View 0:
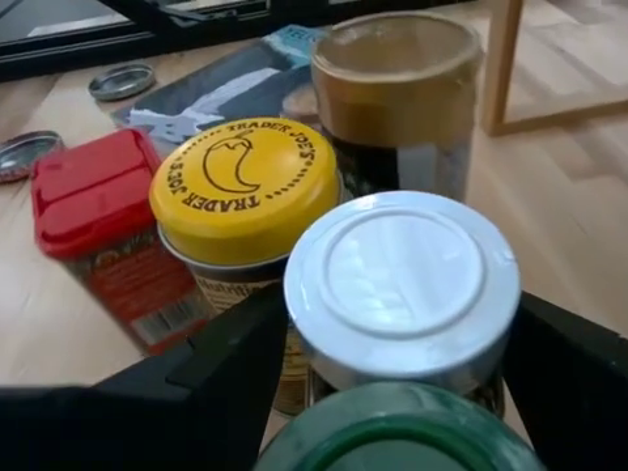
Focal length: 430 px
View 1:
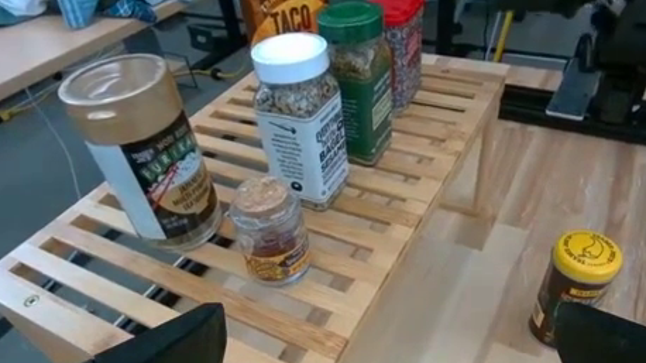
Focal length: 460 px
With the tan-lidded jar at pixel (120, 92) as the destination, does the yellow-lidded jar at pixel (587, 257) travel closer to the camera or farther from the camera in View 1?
Closer
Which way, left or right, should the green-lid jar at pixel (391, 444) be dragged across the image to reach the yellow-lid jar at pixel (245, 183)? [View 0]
Left
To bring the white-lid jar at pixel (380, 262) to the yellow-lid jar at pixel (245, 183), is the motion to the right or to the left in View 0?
Left
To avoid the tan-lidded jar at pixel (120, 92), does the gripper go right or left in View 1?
Right
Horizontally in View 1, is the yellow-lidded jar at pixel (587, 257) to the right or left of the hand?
Right
